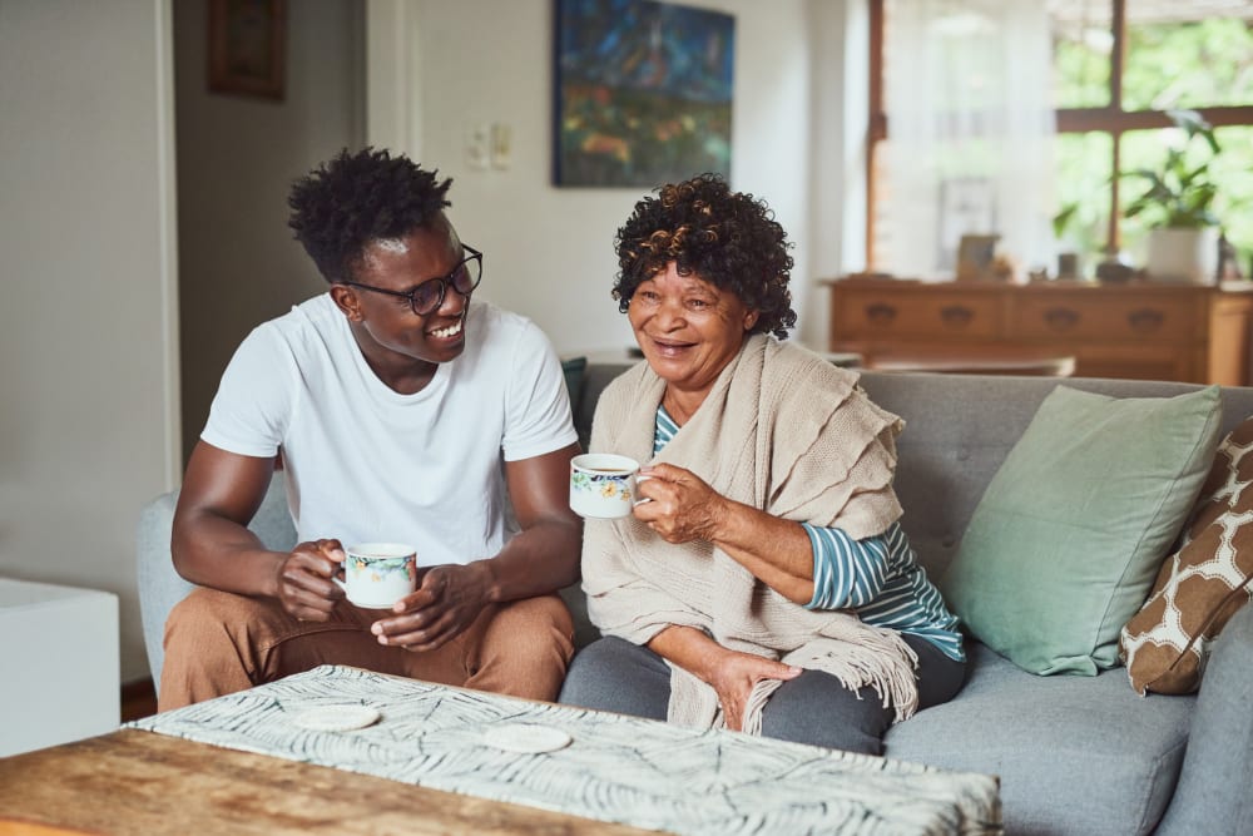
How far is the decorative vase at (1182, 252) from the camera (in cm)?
492.6
